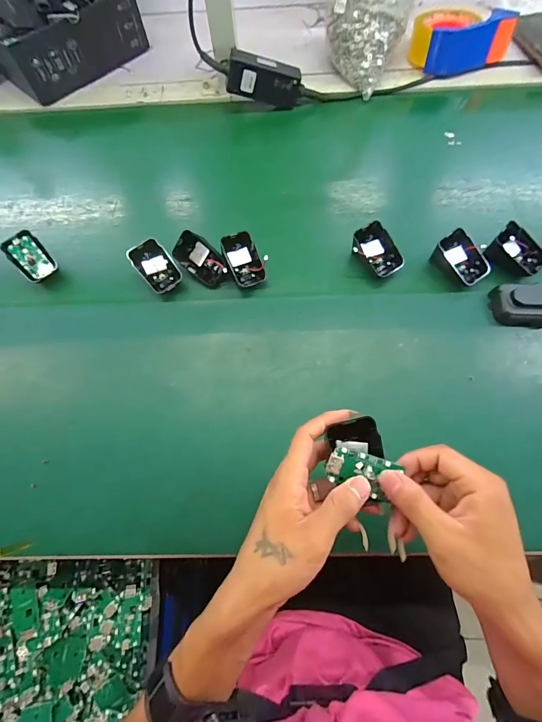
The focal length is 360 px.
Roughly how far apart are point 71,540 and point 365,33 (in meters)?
0.826

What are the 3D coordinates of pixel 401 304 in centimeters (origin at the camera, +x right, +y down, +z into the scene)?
(17.0, -7.3, 46.7)

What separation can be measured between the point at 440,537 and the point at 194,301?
0.386 meters

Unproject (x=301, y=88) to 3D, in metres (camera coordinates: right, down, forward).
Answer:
(0.050, -0.451, 0.592)

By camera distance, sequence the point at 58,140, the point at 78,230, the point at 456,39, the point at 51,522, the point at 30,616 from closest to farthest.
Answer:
the point at 51,522
the point at 30,616
the point at 78,230
the point at 456,39
the point at 58,140

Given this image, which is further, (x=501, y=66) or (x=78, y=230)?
(x=501, y=66)

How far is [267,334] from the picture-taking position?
1.481ft

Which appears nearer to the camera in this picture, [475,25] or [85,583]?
[85,583]

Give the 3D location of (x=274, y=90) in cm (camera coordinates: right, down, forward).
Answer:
(0.6, -44.0, 58.3)

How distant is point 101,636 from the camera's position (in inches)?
16.99

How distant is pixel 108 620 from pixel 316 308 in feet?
1.519

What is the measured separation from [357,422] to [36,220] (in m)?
0.562

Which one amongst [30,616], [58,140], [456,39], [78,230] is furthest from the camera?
[58,140]

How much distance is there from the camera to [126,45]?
26.06 inches

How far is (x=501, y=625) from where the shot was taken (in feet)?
0.780

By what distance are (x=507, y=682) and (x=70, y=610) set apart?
46.6cm

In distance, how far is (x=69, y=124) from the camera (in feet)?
2.433

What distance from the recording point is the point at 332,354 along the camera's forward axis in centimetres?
43.5

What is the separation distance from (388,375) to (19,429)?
1.430 feet

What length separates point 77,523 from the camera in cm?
40.0

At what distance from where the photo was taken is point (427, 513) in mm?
257

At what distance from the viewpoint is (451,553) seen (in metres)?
0.246
